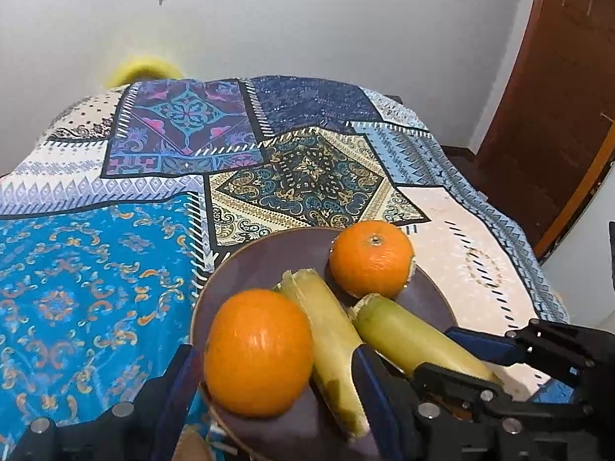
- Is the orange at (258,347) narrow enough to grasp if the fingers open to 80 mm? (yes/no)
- yes
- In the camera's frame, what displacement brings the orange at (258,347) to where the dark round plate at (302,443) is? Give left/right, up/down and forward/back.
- right: 23 mm, down: 64 mm, forward: 19 mm
